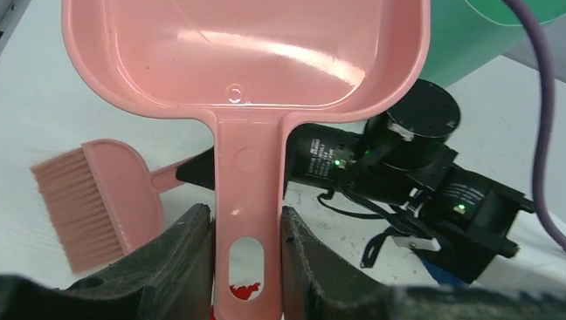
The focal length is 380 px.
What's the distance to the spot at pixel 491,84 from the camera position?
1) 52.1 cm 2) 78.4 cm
2

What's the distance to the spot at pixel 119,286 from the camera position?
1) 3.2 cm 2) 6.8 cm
2

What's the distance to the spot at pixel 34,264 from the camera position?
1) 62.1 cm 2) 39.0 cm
2

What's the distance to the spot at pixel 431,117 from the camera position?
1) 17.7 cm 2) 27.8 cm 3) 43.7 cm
2

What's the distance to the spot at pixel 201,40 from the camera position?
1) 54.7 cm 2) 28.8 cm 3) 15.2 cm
3

